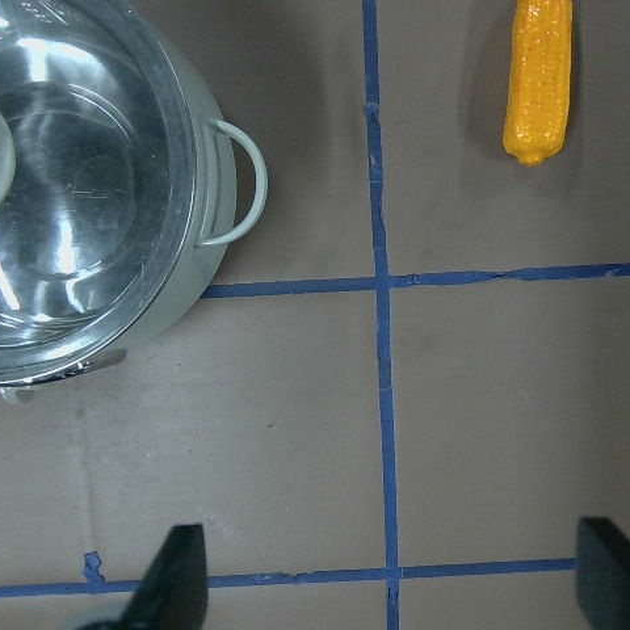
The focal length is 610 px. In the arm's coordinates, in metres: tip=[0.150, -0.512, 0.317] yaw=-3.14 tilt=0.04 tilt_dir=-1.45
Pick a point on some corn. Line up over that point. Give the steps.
Corn: pixel (538, 79)
Where the gripper would land: (360, 367)
Offset right in the image ≈ 0.124 m
Offset up in the image ≈ 0.204 m
Image right, in the arm's axes = (cos(yaw), sin(yaw)) = (cos(-3.14), sin(-3.14)) = (-1.000, -0.002)
Image up, in the arm's axes = (-sin(yaw), cos(yaw)) = (0.002, -1.000)
Move = offset right × image right + offset up × image up = 0.124 × (-1.000, -0.002) + 0.204 × (0.002, -1.000) = (-0.124, -0.204) m
Goal = tip + move = (0.150, -0.512) + (-0.124, -0.204) = (0.026, -0.716) m
Distance to move = √((-0.124)² + (-0.204)²) = 0.239 m
Lined up before the move (within 0.02 m)? 0.239 ≥ 0.02, so no
